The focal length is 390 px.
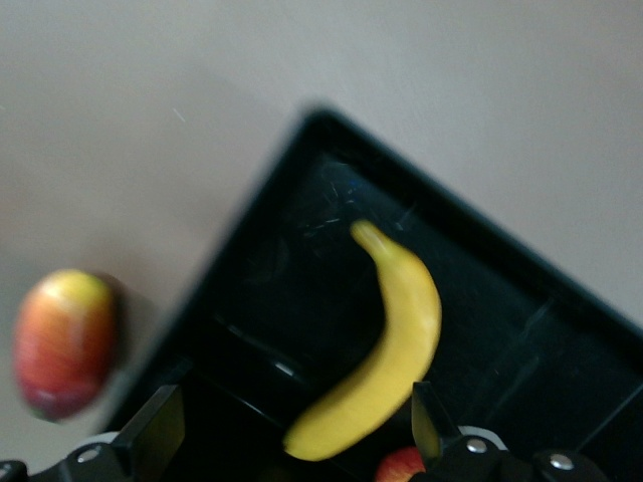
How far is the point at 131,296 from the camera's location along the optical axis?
0.321 meters

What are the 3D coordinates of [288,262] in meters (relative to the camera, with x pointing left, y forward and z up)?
(0.028, 0.302, -0.013)

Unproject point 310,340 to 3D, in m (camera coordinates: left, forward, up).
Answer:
(0.011, 0.314, -0.077)

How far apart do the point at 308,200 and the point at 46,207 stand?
21.4 centimetres

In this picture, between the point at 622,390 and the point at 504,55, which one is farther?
the point at 622,390

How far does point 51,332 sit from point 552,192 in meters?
0.376

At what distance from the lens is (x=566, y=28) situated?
25.7 centimetres

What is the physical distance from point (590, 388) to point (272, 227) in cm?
27.9

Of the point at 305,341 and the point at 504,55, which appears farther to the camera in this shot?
the point at 305,341

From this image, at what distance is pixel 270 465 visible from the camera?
0.291 metres

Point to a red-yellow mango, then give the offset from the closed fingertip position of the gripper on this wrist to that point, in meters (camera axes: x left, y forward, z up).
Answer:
(61, 342), offset (0.181, 0.117, -0.009)

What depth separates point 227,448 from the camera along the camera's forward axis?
0.281 meters

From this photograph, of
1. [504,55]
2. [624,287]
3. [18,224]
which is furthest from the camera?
[18,224]

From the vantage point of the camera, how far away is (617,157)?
270 millimetres

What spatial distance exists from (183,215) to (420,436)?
0.784 ft

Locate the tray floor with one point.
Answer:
[301,261]

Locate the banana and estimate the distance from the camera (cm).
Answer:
(387, 351), 27.5 cm

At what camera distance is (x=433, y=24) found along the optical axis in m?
0.263

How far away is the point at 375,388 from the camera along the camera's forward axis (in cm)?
27.7

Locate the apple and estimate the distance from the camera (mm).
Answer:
(402, 466), 306 mm

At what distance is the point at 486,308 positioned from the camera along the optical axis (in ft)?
0.974
